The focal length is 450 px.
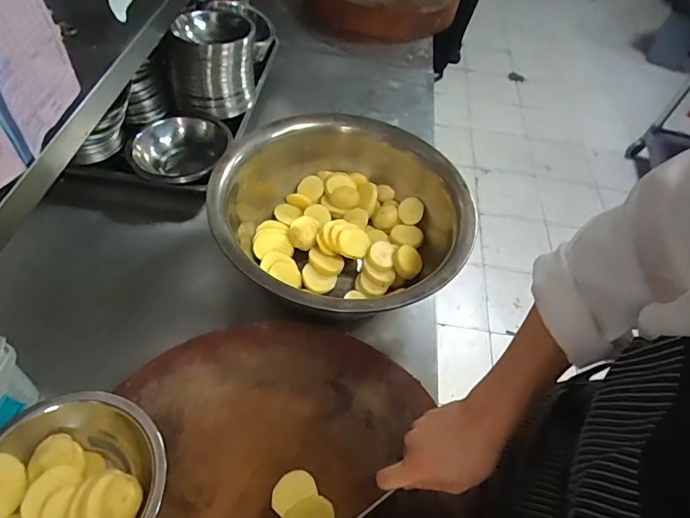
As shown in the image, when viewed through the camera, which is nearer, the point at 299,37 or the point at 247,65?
the point at 247,65

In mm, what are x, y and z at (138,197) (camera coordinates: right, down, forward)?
(-412, -122, 890)

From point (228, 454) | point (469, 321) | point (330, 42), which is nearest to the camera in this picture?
point (228, 454)

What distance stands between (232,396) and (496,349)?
1.301m

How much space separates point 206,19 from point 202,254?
499 millimetres

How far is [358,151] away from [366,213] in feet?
0.391

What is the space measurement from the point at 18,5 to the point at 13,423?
41.6 cm

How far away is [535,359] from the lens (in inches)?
17.07

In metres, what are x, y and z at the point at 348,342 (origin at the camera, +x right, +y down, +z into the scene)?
(0.005, 0.116, 0.625)

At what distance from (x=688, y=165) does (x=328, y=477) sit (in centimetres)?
45.7

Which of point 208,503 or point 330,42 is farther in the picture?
point 330,42

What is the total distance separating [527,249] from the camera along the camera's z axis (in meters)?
1.920

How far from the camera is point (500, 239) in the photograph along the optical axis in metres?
1.875

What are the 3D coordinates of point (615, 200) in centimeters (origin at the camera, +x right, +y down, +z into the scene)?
(138.6, -30.2, 234.4)

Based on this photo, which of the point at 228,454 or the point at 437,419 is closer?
the point at 437,419

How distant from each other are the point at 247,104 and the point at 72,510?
2.748 feet

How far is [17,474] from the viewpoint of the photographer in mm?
460

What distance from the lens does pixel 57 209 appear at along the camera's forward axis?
2.525ft

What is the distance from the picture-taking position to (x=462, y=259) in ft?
2.151

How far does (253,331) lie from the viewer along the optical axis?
62.2 centimetres

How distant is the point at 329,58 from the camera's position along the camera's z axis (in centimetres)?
126.2

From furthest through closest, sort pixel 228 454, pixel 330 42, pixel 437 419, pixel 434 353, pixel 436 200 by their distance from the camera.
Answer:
pixel 330 42 → pixel 436 200 → pixel 434 353 → pixel 228 454 → pixel 437 419

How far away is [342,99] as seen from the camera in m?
1.163
